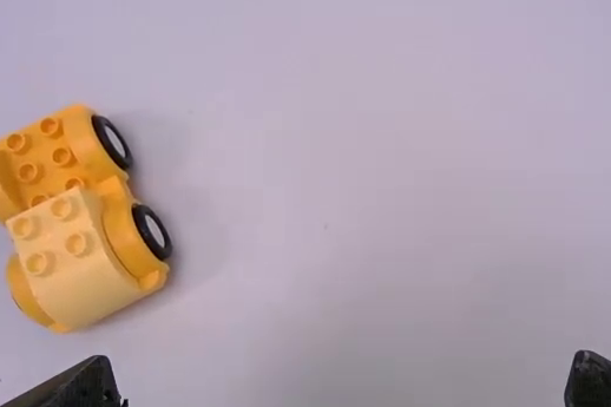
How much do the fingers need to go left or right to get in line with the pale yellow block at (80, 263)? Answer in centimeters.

left 10.1

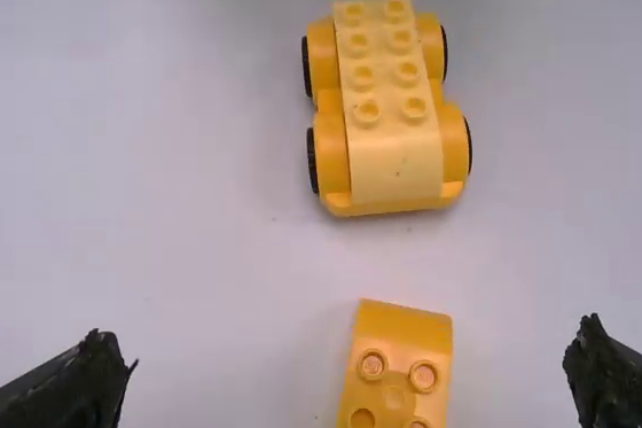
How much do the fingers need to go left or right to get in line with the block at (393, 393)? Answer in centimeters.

right 1.7

